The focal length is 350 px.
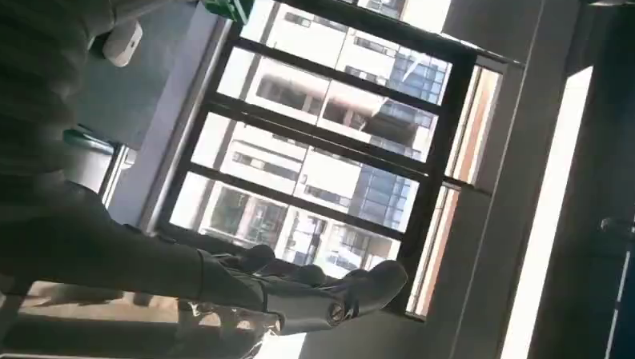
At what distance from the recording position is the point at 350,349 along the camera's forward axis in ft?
8.26

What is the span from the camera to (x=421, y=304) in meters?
2.65

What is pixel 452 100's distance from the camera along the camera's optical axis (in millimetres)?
2844

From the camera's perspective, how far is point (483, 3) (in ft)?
9.21

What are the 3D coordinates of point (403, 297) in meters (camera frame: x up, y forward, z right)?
(-0.903, 2.626, 0.657)

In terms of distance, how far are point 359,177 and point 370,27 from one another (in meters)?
1.27

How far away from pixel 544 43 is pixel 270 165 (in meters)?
2.38

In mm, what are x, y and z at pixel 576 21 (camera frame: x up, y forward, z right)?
(1250, 2736, 2037)

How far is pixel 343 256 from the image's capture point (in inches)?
109.50

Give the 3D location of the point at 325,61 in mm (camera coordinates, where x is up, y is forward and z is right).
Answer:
(994, 2916, 66)

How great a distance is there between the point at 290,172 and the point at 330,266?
83.0cm

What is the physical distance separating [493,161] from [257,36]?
2181mm

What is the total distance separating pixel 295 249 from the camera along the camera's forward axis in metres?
2.79

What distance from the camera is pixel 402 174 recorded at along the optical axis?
2830 millimetres

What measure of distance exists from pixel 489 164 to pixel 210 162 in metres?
2.22

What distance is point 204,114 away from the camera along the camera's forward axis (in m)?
2.79

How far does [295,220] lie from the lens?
2812 millimetres

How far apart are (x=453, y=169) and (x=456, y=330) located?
1233mm
